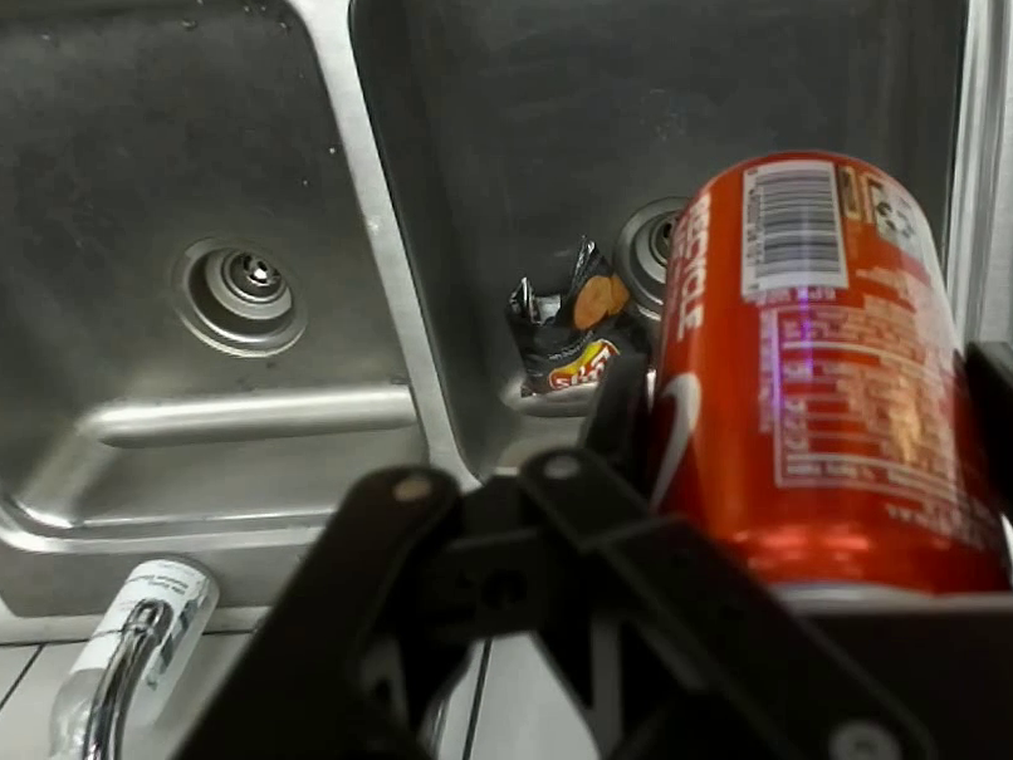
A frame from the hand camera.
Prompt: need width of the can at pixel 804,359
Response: Something like 4.9 cm.

